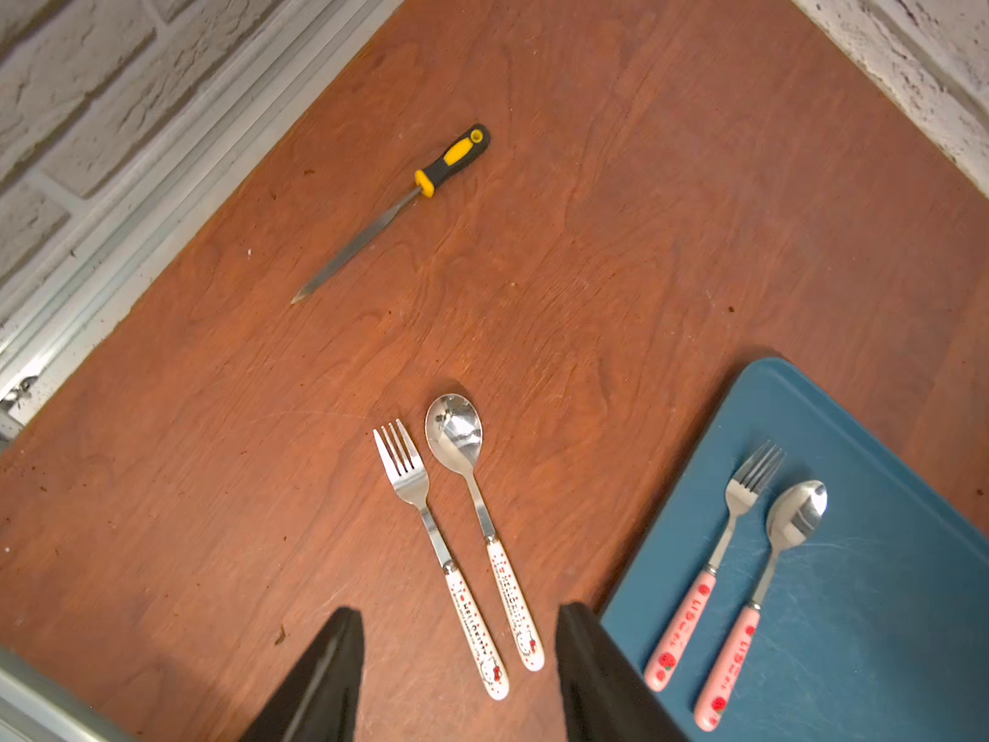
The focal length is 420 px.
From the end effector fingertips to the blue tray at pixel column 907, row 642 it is 45 cm.
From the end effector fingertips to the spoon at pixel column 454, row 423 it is 18 cm.
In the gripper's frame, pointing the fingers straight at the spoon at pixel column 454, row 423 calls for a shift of 1 cm to the left and 6 cm down.
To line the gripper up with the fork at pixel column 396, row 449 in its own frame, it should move 5 cm to the left and 8 cm down.
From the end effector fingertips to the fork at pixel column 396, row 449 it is 19 cm.
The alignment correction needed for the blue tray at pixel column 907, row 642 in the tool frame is 35 cm to the right and 24 cm down.
